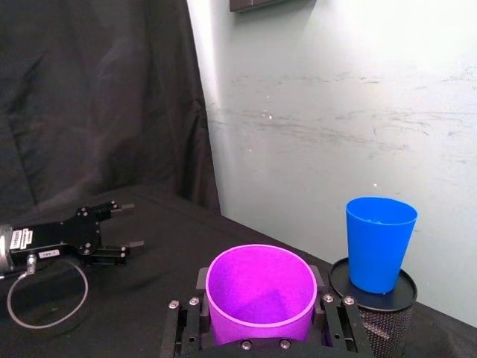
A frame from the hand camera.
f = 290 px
Q1. length the blue cup at pixel (376,260) please
A1. 9.5cm

Q2. What's the camera depth reading for the purple cup at pixel (261,286)?
A2. 16.8cm

